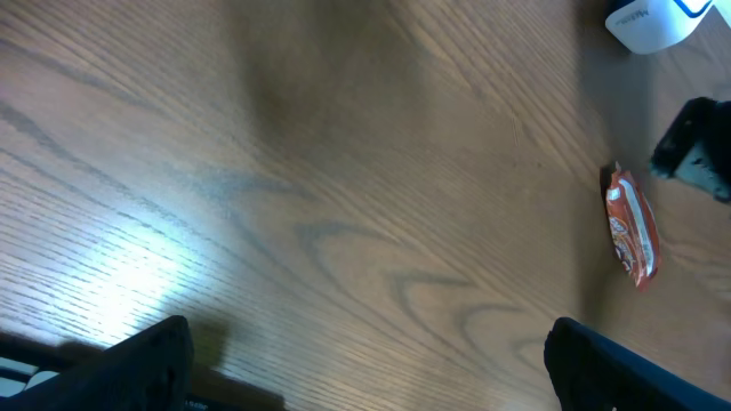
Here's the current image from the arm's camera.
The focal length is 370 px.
Input: Which object has the greater depth, point (473, 144) or point (58, 357)?
A. point (58, 357)
B. point (473, 144)
Output: B
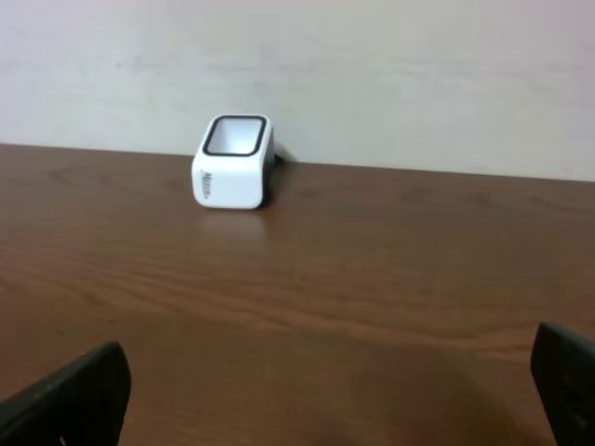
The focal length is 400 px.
Input: Which object has the greater depth, point (201, 146) or point (441, 388)?
A. point (201, 146)
B. point (441, 388)
Output: A
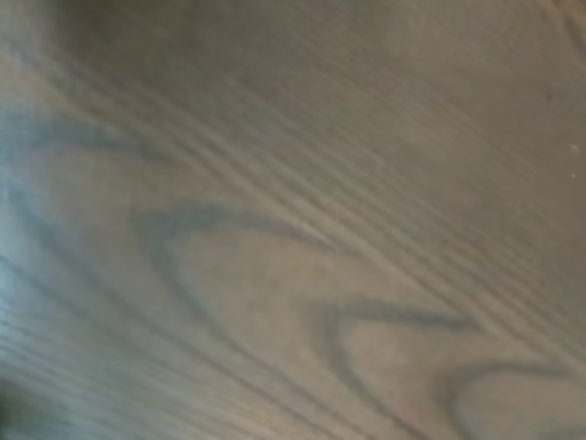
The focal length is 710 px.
Input: Which object has the greater depth, point (519, 83) or point (86, 343)?
A. point (86, 343)
B. point (519, 83)
Output: B
